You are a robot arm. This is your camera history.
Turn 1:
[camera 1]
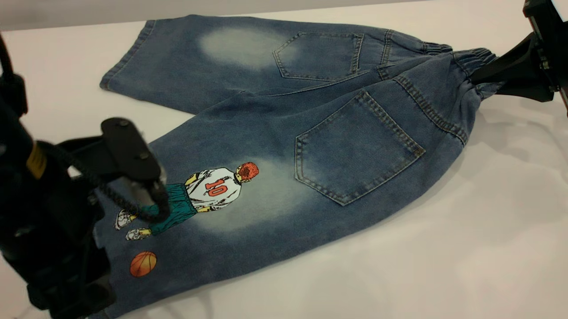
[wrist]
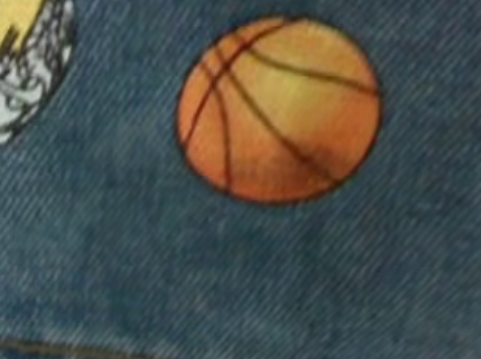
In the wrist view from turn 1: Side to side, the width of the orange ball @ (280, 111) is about 2.9 centimetres.
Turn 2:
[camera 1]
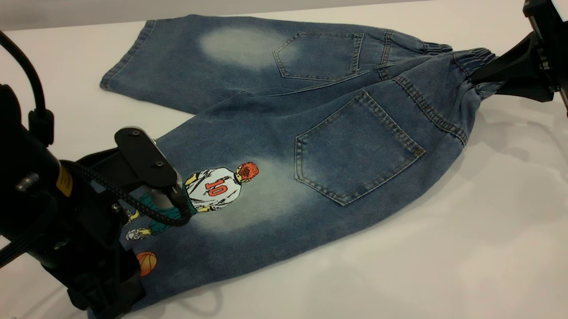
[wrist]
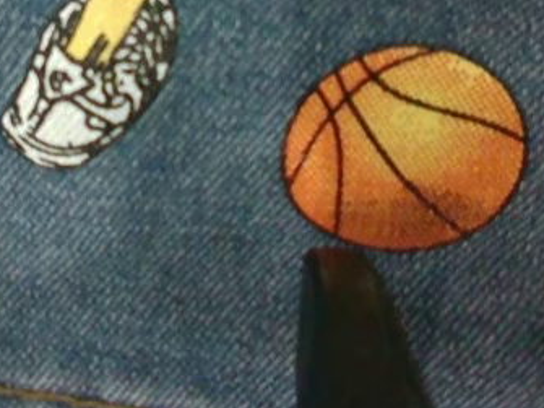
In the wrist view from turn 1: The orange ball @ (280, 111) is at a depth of 13.6 centimetres.
